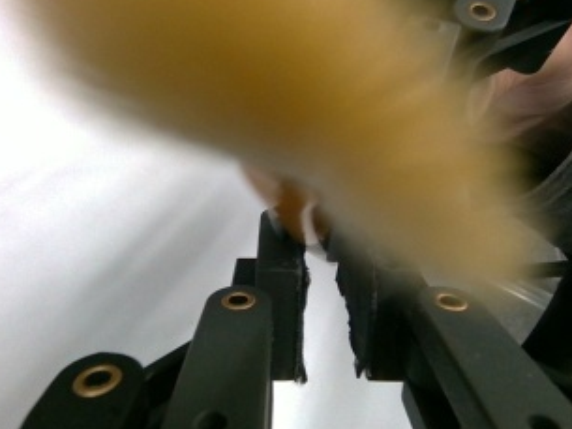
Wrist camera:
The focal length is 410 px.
depth of the spot at pixel (x=149, y=280)
A: 212 mm
B: 106 mm
C: 53 mm
D: 423 mm
A

What's the distance to the spot at pixel (x=66, y=135) from the camera position?
A: 104 mm
B: 166 mm
C: 265 mm
C

So how far away from us is the spot at pixel (x=451, y=340) in this picture?
A: 66 mm
B: 38 mm
A

